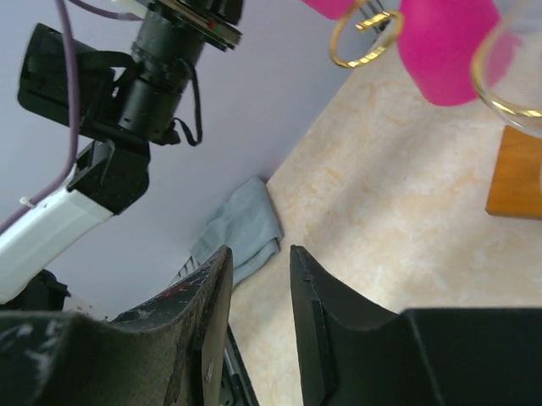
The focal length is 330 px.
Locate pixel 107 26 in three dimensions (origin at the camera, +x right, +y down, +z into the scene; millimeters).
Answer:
(-277, -305, 557)

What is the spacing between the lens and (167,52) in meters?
0.284

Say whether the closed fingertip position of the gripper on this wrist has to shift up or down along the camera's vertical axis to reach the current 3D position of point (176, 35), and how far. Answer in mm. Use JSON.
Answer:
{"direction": "up", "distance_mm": 165}

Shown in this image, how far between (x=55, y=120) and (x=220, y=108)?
45.1 centimetres

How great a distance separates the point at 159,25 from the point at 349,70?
0.549 m

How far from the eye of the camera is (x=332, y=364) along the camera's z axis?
6.0 cm

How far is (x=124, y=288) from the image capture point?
889mm

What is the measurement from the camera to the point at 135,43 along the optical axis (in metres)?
0.289

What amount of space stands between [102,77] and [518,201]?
45.9cm

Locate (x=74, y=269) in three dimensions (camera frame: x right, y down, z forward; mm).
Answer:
(-476, 154, 795)

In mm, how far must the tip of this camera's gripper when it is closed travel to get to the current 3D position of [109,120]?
238

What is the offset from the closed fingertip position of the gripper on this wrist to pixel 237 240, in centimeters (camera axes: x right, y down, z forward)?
(-6.9, 5.6, 57.5)

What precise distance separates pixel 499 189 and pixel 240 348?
1.694ft

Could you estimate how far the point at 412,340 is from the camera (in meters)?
0.036

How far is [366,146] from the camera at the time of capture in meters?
0.608

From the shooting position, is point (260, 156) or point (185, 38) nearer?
point (185, 38)

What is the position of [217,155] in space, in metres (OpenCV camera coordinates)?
(-0.125, -0.118, 0.775)

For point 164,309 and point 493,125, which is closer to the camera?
point 164,309

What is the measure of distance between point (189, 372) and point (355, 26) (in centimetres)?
81.1

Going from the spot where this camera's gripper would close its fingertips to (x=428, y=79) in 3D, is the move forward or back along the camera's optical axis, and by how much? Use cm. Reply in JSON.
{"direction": "forward", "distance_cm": 14.2}

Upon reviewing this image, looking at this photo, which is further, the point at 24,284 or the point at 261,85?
the point at 261,85

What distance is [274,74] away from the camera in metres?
0.720

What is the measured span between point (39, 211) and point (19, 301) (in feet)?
0.495

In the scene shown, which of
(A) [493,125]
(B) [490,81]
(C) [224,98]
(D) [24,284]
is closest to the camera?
(B) [490,81]

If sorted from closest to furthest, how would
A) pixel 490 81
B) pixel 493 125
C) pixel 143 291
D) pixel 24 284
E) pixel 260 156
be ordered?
1. pixel 490 81
2. pixel 24 284
3. pixel 493 125
4. pixel 260 156
5. pixel 143 291

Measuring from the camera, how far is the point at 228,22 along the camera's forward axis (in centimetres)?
27.7

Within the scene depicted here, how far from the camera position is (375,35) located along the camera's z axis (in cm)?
74.3
